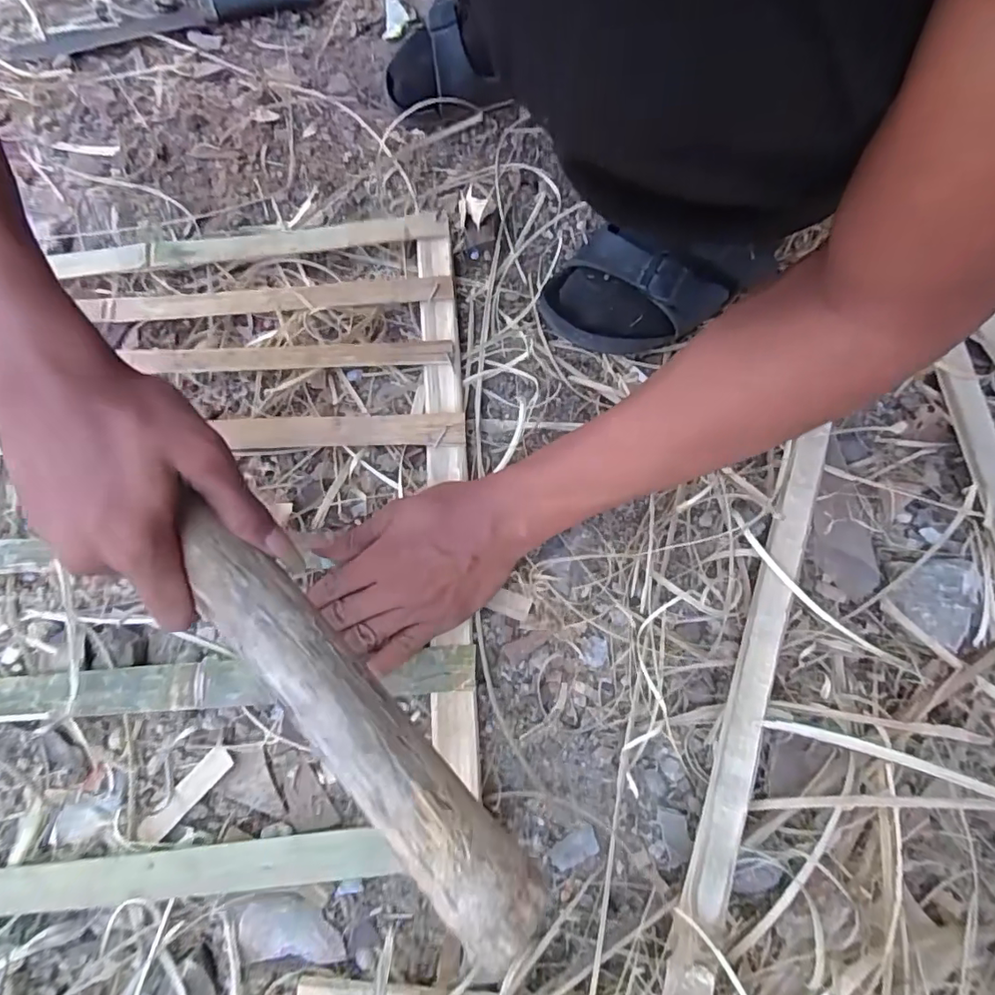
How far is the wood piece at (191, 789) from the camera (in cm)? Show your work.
Endpoints: (228, 751), (140, 842)
True span: about 7.8 cm
Apparent span = sqrt((228 - 140)^2 + (842 - 751)^2) = 127 px
Focal length: about 550 px
Depth = focal length * true span / apparent span = 550 * 7.8 / 127 = 33.8 cm
